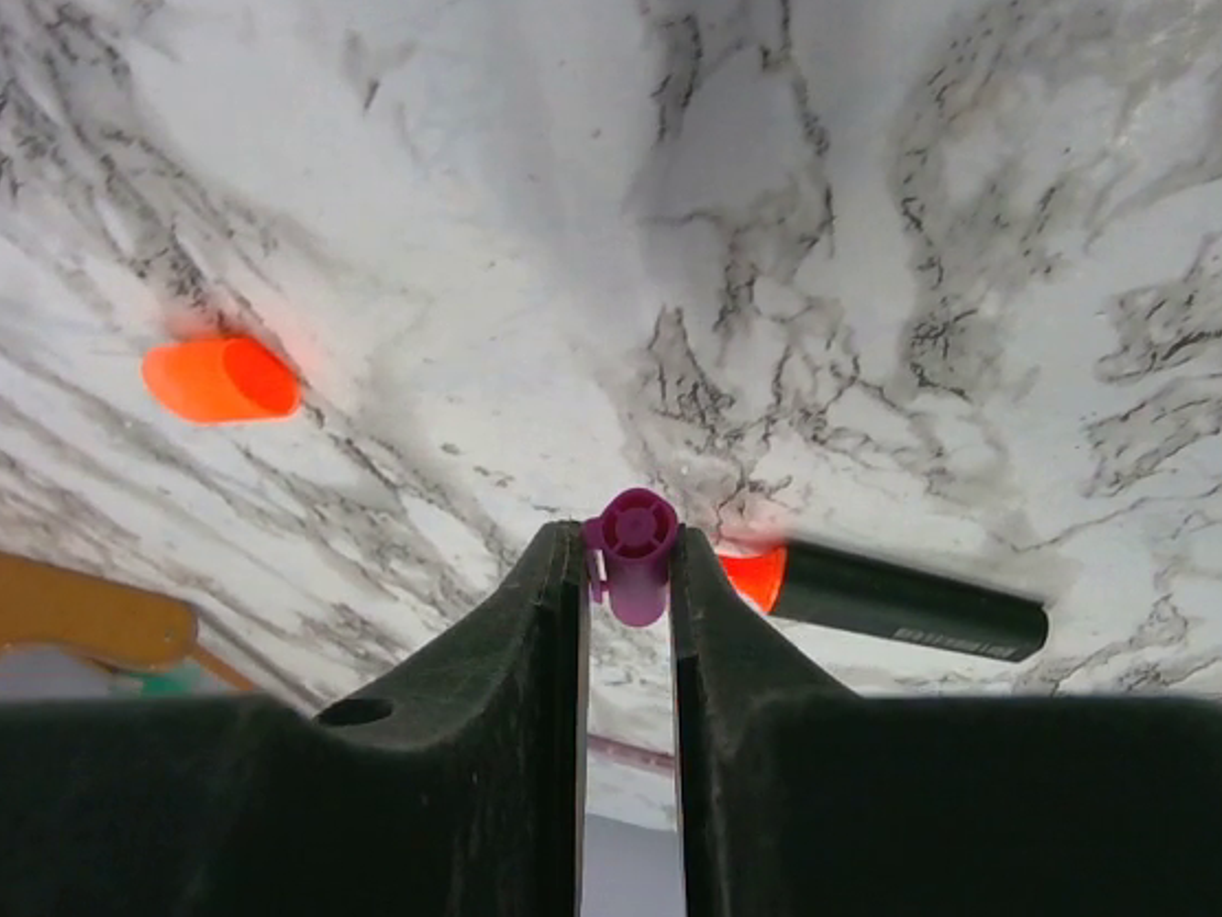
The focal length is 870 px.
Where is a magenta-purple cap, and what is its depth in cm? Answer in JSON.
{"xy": [636, 531], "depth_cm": 14.0}
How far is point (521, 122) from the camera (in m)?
0.136
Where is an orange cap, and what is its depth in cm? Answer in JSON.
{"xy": [209, 381], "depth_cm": 21.1}
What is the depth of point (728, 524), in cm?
23.8
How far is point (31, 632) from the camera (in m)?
0.480
